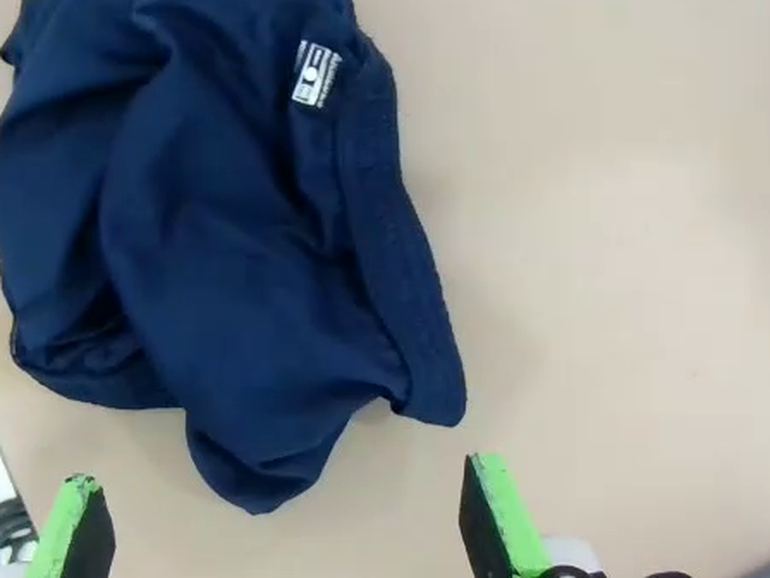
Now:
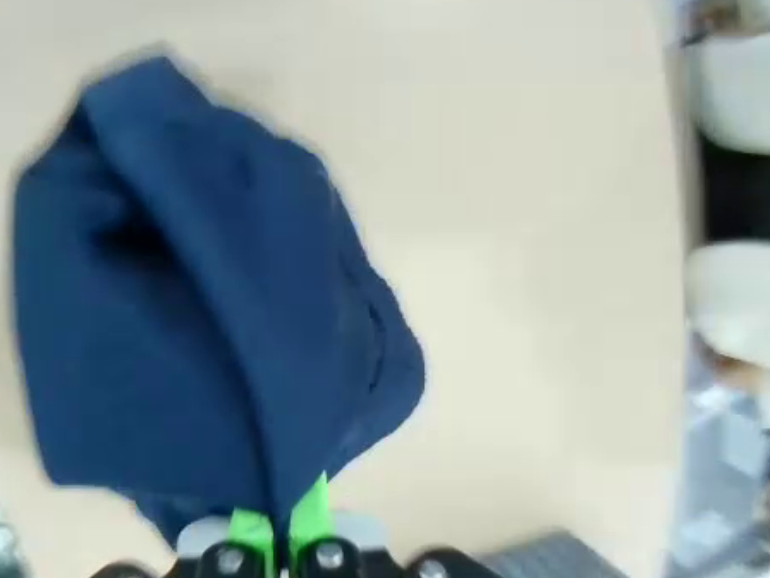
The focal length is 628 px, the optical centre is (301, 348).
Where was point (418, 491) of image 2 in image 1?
[601, 517]
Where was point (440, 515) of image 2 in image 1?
[634, 549]
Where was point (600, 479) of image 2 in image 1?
out of view
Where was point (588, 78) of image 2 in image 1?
out of view
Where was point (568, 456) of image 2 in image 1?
out of view
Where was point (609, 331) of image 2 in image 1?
out of view
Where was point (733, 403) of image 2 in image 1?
out of view
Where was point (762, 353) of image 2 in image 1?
out of view
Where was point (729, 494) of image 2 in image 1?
out of view
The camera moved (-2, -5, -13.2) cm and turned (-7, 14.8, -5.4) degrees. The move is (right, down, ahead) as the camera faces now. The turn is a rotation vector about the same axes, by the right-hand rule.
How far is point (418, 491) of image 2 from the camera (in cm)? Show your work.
Match in image 1: (601, 517)
Lens distortion: too large to triangulate
Depth by eye ≈ 49.1 cm
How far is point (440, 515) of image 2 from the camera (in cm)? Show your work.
Match in image 1: (634, 549)
Lens distortion: too large to triangulate
Depth by eye ≈ 50.2 cm
